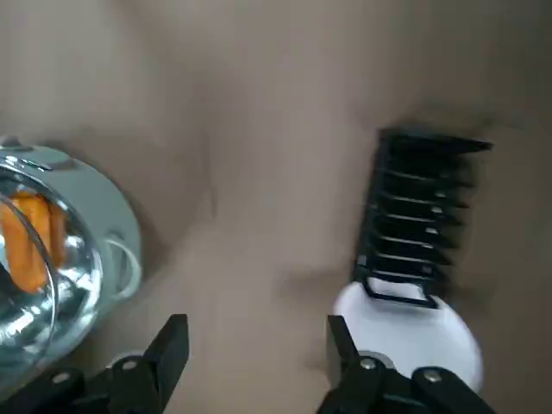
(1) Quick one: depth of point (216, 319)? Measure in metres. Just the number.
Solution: 0.525
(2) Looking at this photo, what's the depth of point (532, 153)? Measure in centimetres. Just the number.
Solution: 49.0
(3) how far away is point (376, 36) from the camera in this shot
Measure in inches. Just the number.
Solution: 17.8
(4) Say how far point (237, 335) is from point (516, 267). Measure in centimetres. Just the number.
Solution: 45.5
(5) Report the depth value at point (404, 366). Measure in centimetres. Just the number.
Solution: 41.9
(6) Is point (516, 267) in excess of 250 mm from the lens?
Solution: Yes.
